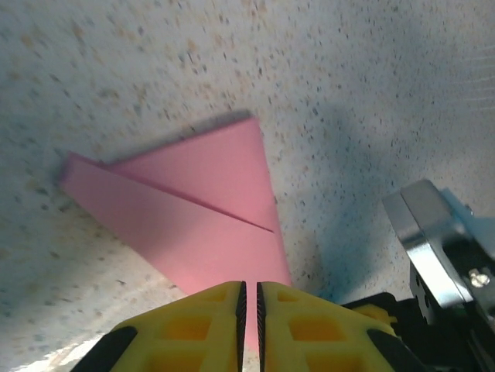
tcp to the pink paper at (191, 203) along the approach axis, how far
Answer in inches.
1.6 in.

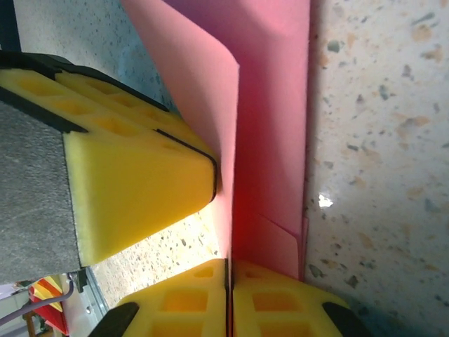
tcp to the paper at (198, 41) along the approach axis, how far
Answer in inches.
0.8 in.

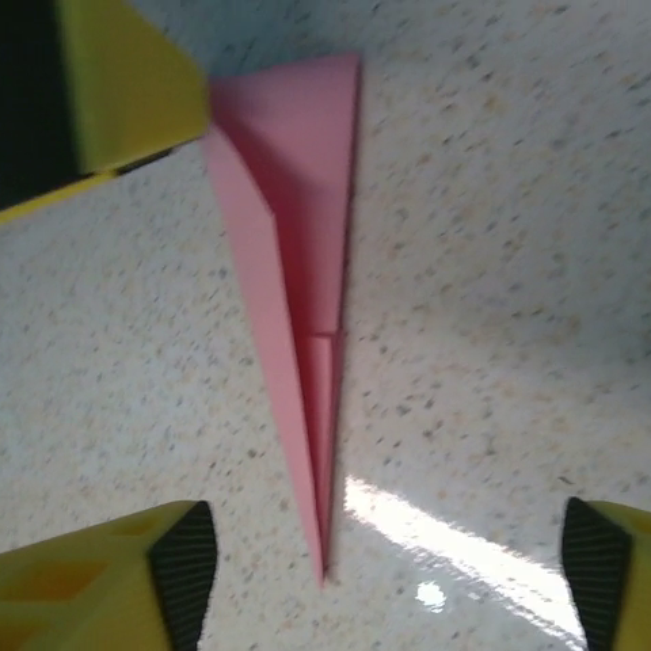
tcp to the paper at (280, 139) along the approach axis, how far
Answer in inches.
5.7 in.

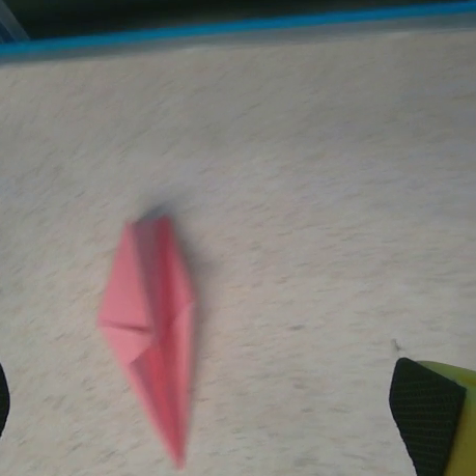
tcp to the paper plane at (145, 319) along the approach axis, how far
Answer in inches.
7.3 in.

